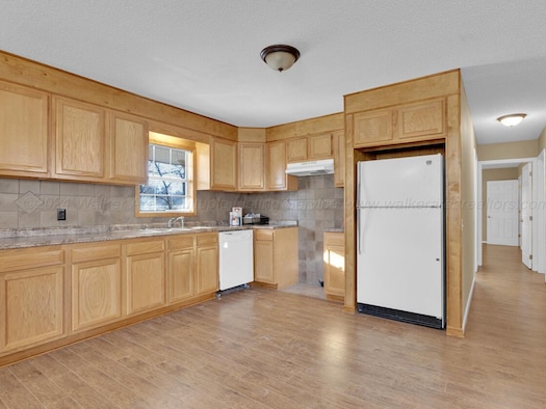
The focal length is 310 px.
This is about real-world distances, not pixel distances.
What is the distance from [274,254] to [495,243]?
786 centimetres

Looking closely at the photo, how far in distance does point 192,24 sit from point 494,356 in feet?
11.0

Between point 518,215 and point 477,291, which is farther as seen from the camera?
point 518,215

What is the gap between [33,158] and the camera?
2.77m

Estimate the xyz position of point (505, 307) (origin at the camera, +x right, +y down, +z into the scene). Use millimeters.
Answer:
(2712, 1202, 3543)

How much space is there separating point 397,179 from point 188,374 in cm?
252

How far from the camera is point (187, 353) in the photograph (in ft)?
8.38

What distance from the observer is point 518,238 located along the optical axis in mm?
8464

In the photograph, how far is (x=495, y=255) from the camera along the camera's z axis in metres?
7.11

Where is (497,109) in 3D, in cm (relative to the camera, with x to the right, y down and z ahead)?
(292, -123, 395)

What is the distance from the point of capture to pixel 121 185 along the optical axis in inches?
144

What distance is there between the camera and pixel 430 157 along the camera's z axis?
2.94m

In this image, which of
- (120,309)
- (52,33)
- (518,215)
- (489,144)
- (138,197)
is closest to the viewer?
(52,33)

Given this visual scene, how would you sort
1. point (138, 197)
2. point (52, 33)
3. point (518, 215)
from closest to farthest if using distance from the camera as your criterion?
point (52, 33)
point (138, 197)
point (518, 215)

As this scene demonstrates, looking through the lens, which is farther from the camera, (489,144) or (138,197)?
(489,144)

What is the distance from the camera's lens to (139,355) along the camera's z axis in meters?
2.54

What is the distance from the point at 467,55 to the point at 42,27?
324cm

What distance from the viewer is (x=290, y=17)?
81.7 inches

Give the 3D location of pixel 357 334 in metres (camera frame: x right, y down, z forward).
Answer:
(0.77, 1.19, 2.84)

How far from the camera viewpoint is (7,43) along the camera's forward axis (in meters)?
2.49

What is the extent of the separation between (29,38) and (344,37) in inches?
92.3

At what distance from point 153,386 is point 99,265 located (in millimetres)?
1271
